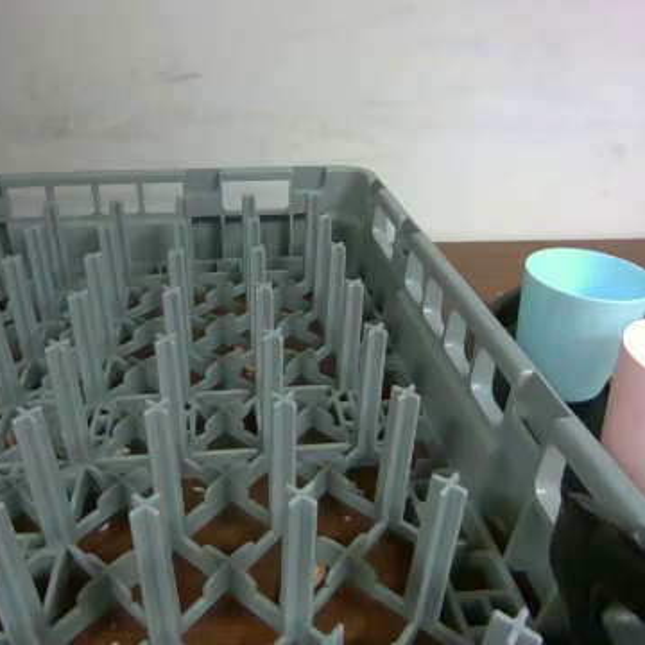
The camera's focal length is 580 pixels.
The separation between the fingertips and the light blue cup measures 31.2 cm.
